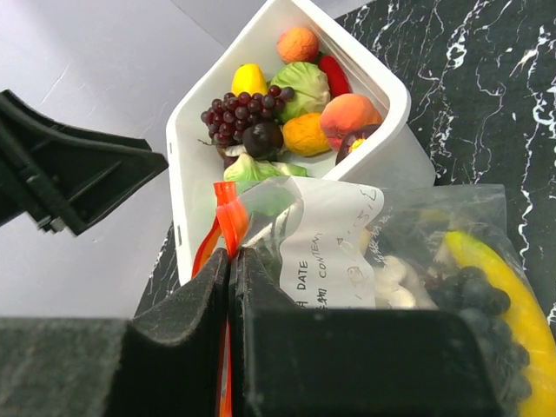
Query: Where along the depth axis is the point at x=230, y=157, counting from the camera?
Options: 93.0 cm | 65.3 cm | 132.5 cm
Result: 65.3 cm
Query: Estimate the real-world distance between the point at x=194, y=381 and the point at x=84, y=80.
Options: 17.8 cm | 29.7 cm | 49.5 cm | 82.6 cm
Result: 82.6 cm
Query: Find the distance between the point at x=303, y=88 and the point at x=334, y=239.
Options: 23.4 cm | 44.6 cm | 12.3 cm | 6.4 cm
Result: 44.6 cm
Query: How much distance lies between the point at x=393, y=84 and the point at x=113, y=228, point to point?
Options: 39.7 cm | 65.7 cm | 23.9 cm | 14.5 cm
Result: 65.7 cm
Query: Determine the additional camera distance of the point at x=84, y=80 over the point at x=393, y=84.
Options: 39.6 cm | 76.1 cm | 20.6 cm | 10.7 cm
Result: 39.6 cm
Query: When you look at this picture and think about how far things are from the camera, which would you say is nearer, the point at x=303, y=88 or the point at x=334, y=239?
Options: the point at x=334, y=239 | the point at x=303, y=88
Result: the point at x=334, y=239
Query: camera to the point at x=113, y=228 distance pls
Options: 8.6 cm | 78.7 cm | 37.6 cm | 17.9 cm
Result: 78.7 cm
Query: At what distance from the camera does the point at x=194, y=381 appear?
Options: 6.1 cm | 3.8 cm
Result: 6.1 cm
